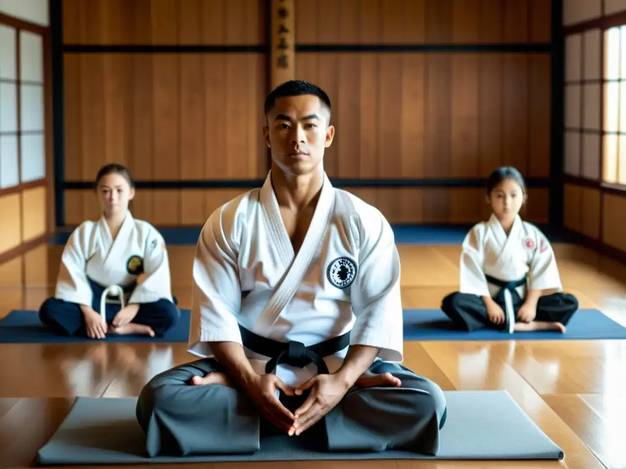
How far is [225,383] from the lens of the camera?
268cm

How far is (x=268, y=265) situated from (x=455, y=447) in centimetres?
76

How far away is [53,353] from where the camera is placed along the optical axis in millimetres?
3904

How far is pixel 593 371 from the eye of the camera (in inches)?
143

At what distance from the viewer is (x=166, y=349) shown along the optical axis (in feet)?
13.1

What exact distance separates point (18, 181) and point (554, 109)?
4.75 meters

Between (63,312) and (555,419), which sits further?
(63,312)

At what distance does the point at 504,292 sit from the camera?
4.44 m

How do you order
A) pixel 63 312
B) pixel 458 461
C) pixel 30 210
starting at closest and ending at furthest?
1. pixel 458 461
2. pixel 63 312
3. pixel 30 210

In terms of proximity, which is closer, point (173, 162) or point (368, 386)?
point (368, 386)

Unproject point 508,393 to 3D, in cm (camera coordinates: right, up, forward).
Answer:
(70, -57, 328)

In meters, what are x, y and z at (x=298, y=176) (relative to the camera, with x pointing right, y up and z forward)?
(-0.04, 0.17, 2.72)

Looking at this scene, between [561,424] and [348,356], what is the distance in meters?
0.82

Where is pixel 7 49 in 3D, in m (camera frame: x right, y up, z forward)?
(-2.24, 1.35, 6.68)

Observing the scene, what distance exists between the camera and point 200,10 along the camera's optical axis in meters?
8.15

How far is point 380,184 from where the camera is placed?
845 centimetres

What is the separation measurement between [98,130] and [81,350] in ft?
15.1

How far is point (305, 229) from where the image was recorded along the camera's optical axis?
8.96 ft

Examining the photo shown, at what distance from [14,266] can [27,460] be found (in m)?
3.79

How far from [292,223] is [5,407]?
4.02 ft

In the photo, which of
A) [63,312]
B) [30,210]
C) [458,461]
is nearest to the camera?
[458,461]

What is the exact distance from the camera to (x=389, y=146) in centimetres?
843

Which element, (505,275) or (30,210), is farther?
(30,210)
